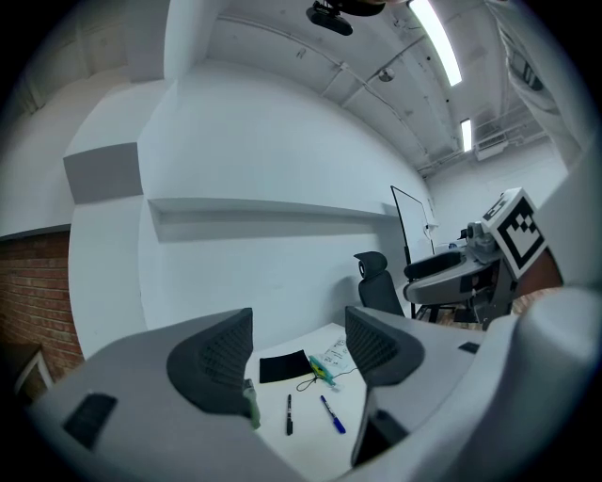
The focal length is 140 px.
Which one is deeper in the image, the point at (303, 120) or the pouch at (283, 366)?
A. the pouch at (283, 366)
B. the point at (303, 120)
B

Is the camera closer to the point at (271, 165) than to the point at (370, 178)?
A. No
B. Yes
B

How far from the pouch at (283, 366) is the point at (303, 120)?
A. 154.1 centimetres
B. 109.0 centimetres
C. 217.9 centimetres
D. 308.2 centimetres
A

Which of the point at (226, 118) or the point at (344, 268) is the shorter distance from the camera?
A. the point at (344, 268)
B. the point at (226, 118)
B

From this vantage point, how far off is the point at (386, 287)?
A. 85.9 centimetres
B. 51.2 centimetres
A

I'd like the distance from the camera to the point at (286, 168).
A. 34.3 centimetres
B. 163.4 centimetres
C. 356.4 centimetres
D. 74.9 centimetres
D

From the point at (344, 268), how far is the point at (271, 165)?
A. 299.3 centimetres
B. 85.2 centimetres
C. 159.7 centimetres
B

